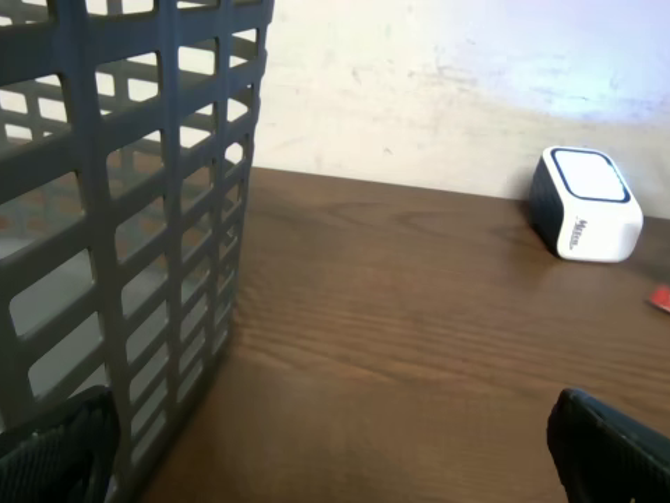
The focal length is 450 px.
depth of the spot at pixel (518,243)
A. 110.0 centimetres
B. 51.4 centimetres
B
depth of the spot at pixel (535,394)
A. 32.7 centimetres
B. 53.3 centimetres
A
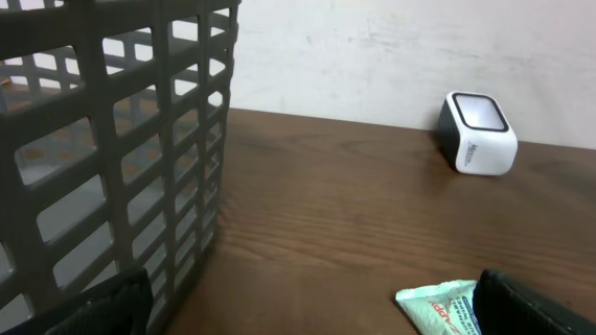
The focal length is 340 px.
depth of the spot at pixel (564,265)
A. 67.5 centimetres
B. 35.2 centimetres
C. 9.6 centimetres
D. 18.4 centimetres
B
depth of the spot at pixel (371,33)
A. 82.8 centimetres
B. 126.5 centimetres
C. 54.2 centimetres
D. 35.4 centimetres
C
